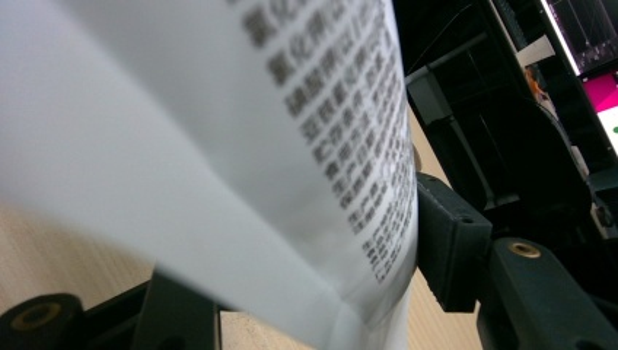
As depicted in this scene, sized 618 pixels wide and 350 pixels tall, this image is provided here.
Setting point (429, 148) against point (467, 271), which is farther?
point (429, 148)

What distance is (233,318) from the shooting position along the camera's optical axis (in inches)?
6.90

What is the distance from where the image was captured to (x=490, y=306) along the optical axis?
7.0cm

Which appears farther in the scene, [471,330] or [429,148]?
[429,148]

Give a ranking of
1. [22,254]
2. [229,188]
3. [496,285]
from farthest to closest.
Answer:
[22,254]
[496,285]
[229,188]

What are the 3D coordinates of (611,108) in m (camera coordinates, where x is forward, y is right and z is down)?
(1.738, 1.670, -0.364)

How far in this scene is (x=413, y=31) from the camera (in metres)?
1.82

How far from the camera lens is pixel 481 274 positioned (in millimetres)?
72

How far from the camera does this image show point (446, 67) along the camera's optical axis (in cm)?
154.9

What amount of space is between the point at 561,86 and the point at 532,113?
1.26 meters

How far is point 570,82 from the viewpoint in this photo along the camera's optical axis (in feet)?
5.96

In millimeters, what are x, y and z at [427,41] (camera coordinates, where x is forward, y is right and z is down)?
(1772, 670, -748)

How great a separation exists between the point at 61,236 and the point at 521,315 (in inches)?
6.45

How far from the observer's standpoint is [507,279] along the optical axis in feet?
0.20

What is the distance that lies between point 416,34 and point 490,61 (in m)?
0.47

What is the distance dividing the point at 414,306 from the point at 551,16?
218.0 cm

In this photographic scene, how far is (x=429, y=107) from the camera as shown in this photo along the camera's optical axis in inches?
63.40
